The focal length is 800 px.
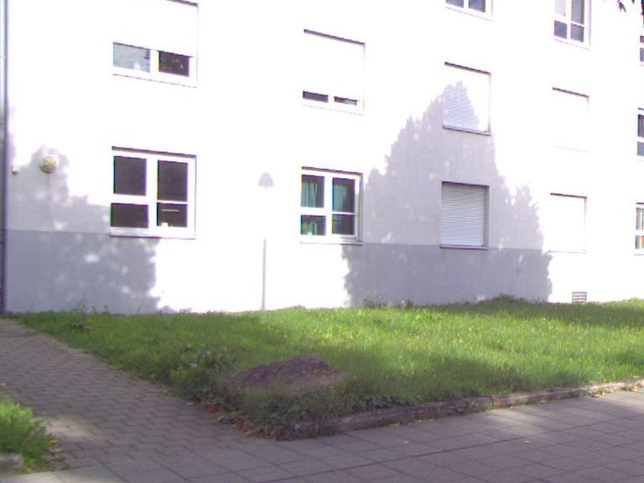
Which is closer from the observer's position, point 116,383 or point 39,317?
point 116,383

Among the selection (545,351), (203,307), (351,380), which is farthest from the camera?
(203,307)

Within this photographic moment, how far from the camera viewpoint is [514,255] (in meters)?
19.7

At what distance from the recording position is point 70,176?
46.5 feet

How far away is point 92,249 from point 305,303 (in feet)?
14.0

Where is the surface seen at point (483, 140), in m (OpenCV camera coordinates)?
(3.94, -2.35, 19.19)

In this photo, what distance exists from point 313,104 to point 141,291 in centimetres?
502

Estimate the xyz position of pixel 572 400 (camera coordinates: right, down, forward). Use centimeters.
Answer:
(239, 145, 735)

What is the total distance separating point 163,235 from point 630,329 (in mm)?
8370

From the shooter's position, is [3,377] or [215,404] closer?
[215,404]

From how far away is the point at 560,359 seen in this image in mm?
9209

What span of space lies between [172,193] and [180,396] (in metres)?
11.7

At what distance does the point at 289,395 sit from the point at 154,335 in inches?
184

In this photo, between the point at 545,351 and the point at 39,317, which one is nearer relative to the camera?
the point at 545,351

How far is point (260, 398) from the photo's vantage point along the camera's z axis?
21.7 ft

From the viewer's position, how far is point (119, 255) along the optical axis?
575 inches

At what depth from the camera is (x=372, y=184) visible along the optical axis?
687 inches

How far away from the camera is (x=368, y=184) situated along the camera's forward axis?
17408 mm

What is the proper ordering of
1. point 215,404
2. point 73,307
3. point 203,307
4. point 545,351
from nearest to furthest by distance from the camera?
point 215,404 → point 545,351 → point 73,307 → point 203,307

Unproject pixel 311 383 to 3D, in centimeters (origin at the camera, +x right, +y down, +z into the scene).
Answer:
(-7, 110, 648)

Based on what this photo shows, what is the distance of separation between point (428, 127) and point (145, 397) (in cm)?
1220

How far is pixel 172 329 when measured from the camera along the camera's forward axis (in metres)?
11.9

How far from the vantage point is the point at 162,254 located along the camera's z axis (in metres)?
15.0
